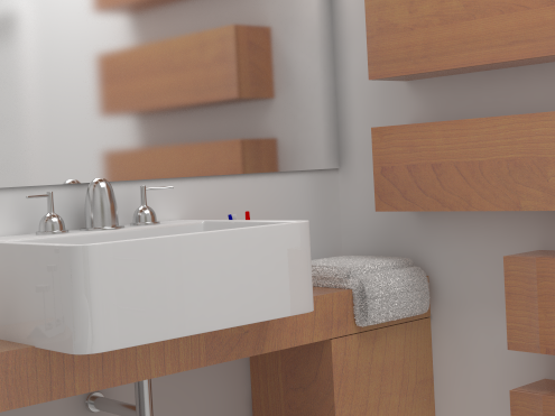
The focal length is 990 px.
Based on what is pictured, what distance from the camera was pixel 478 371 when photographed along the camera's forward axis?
9.33ft

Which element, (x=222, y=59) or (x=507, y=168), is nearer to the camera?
(x=507, y=168)

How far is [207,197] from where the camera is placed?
2.86 m

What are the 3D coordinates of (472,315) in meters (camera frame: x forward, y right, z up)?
(2.84, 0.56, -0.31)

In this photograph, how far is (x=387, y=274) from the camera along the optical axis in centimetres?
282

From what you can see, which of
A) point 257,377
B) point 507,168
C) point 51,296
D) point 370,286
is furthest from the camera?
point 257,377

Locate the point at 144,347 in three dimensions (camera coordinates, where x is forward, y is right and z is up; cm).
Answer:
(229, -30, -32)

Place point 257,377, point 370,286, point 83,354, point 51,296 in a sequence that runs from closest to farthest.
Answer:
point 51,296
point 83,354
point 370,286
point 257,377

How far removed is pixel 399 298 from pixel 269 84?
2.49 feet

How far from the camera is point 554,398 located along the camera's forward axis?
2466 mm

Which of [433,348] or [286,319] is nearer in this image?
[286,319]

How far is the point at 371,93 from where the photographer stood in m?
3.08

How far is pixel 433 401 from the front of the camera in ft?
9.74

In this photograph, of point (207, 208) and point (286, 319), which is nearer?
point (286, 319)

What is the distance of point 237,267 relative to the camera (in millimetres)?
2230

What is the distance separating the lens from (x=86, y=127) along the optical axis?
8.51 ft

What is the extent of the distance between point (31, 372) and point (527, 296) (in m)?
1.22

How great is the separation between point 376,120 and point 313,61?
278 mm

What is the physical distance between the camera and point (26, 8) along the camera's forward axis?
2.49 m

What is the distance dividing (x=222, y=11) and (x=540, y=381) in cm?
137

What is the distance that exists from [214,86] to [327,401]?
37.3 inches

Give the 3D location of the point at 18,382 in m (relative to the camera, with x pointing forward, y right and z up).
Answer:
(2.09, -0.54, -0.36)

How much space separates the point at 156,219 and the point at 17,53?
546mm
